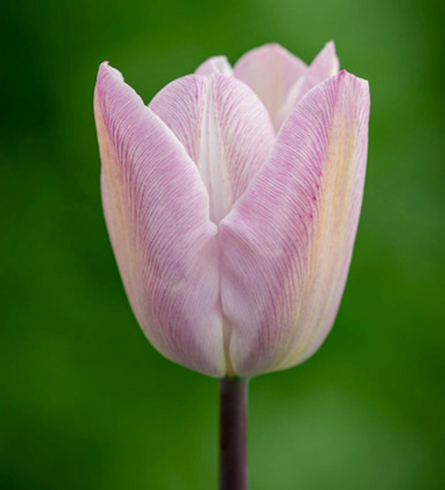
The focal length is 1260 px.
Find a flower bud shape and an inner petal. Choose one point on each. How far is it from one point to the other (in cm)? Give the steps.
Flower bud shape: at (236, 205), depth ≈ 23.5 cm
Inner petal: at (218, 133), depth ≈ 24.1 cm
Offset across the image ≈ 1.4 cm
Depth offset = 24.1 - 23.5 = 0.6 cm
Distance = √(offset across the image² + depth offset²) = √(1.4² + 0.6²) = 1.5 cm
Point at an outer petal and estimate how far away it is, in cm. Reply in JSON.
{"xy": [158, 227], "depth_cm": 23.3}
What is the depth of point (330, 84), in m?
0.228
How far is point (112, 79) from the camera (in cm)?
23.1
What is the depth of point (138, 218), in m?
0.234
